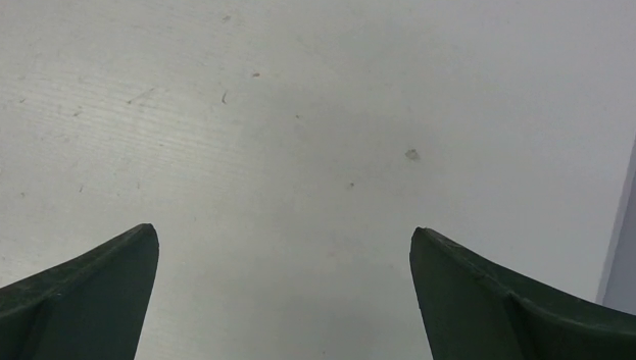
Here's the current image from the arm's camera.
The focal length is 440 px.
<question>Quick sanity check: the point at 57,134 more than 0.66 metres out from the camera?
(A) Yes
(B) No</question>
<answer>(B)</answer>
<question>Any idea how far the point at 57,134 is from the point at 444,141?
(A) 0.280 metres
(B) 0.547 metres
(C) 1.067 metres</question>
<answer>(A)</answer>
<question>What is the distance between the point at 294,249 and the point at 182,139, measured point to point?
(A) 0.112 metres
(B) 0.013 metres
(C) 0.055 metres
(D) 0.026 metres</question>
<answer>(A)</answer>
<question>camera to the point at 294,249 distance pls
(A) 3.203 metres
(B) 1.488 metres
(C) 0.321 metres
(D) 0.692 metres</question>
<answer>(C)</answer>
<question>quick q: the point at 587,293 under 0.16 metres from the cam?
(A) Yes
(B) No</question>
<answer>(B)</answer>
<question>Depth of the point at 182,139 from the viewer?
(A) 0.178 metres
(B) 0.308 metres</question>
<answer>(B)</answer>
